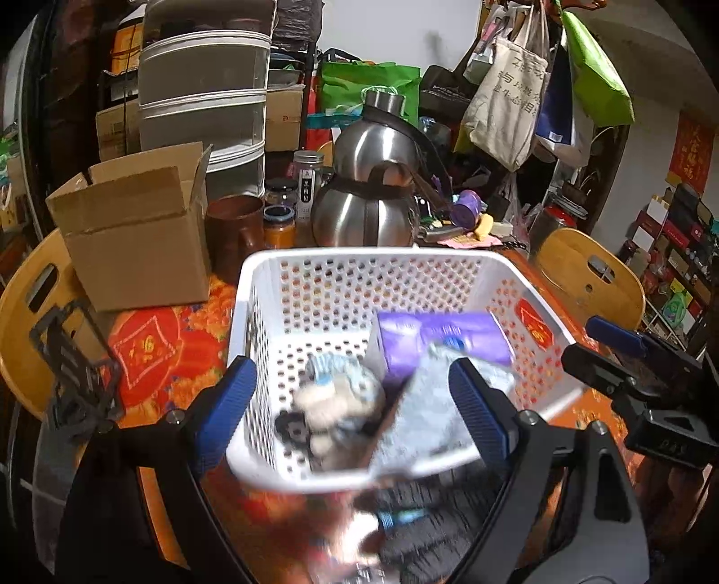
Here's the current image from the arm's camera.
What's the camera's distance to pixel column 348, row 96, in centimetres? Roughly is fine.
81 cm
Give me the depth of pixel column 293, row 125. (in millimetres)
739 mm
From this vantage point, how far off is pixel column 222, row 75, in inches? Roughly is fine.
11 in
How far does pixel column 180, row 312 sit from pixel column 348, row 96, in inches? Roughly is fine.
35 in
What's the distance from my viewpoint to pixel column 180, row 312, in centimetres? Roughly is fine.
33 cm
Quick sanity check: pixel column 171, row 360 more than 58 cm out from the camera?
no
